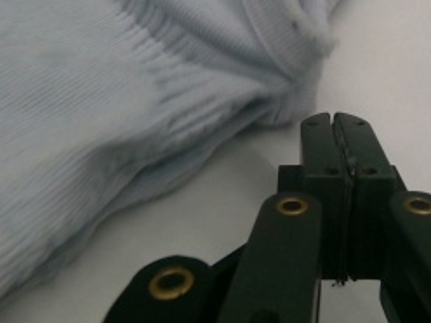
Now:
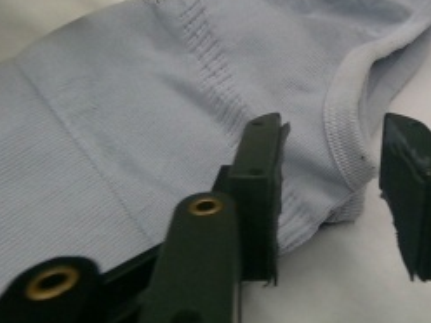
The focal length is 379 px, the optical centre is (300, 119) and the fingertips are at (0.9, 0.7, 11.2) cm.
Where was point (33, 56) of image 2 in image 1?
out of view
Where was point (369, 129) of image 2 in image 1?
out of view
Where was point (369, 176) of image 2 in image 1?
[312, 53]
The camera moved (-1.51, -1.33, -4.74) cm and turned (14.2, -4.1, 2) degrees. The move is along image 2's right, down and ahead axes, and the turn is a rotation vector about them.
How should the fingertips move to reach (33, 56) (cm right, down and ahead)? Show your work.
Match in image 1: out of view, so can't triangulate
Depth by eye: about 17.0 cm
Right of the camera = (x - centre x) * depth / focal length = (33 - 300) * 17.0 / 379 = -12.0 cm
Down from the camera = (y - centre y) * depth / focal length = (56 - 119) * 17.0 / 379 = -2.8 cm
From the fingertips = (right, down, depth) - fingertips = (-12.0, -2.8, 17.0) - (0.9, 0.7, 11.2) = (-12.9, -3.5, 5.8) cm
Between the fingers? no
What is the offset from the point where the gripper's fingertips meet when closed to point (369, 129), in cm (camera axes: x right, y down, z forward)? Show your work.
Match in image 1: out of view, so can't triangulate
Depth by eye: about 20.2 cm
Right of the camera = (x - centre x) * depth / focal length = (369 - 300) * 20.2 / 379 = 3.7 cm
Down from the camera = (y - centre y) * depth / focal length = (129 - 119) * 20.2 / 379 = 0.5 cm
From the fingertips = (right, down, depth) - fingertips = (3.7, 0.5, 20.2) - (0.9, 0.7, 11.2) = (2.8, -0.2, 9.0) cm
Between the fingers? no
